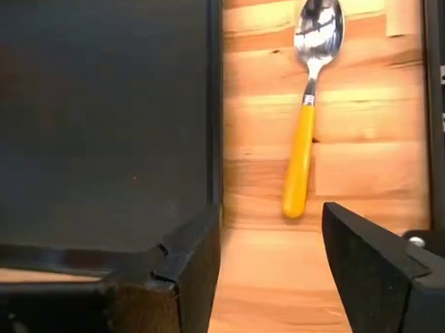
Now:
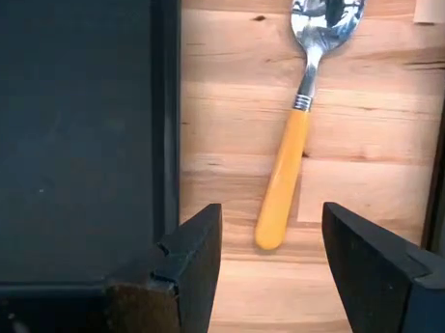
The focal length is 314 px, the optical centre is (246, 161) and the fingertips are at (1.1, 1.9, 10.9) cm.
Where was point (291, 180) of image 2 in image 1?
[304, 163]
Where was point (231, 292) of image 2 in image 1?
[262, 260]
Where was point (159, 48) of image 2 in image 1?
[209, 77]
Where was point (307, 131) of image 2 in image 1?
[314, 123]
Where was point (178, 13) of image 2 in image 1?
[218, 53]
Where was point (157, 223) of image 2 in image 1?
[208, 200]
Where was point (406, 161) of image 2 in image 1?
[401, 138]
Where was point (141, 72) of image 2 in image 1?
[198, 96]
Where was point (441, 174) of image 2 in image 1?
[429, 147]
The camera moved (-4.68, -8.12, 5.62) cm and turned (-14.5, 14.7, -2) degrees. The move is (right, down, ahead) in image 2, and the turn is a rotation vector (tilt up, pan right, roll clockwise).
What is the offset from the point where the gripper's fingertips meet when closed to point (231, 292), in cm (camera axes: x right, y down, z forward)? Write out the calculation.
Same point in image 1: (262, 260)
Lens distortion: small
Corrected for the turn = (262, 260) rotated by (14.5, -14.7, 2) degrees = (179, 177)
Parallax in y = 177 − 292 = -115 px
Pixels from centre = 177 − 161 = 16 px
Depth = (focal length × move down − pixels from centre × move ahead) / parallax = (314 × (-8.12) − 16 × 5.62) / (-115) = (-2549.68 − 89.92) / (-115) = -2639.6 / (-115) = 23.0 cm
Right of the camera = (x − centre x) × depth / focal length = (231 − 246) × 23.0 / 314 = -1.1 cm
Down from the camera = (y − centre y) × depth / focal length = (292 − 161) × 23.0 / 314 = 9.6 cm
Offset = (right, down, depth) − fingertips = (-1.1, 9.6, 23.0) − (1.1, 1.9, 10.9) = (-2.2, 7.7, 12.1) cm
If I closed now, would that point be between the fingertips? no
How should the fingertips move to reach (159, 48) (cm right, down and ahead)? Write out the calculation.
Same point in image 1: (209, 77)
Lens distortion: small
Corrected for the turn = (209, 77) rotated by (14.5, -14.7, 2) degrees = (118, -30)
Parallax in y = -30 − 48 = -78 px
Pixels from centre = -30 − 161 = -191 px
Depth = (focal length × move down − pixels from centre × move ahead) / parallax = (314 × (-8.12) − (-191) × 5.62) / (-78) = (-2549.68 − (-1073.42)) / (-78) = -1476.26 / (-78) = 18.9 cm
Right of the camera = (x − centre x) × depth / focal length = (159 − 246) × 18.9 / 314 = -5.2 cm
Down from the camera = (y − centre y) × depth / focal length = (48 − 161) × 18.9 / 314 = -6.8 cm
Offset = (right, down, depth) − fingertips = (-5.2, -6.8, 18.9) − (1.1, 1.9, 10.9) = (-6.3, -8.7, 8.0) cm
If I closed now, would that point be between the fingertips? no
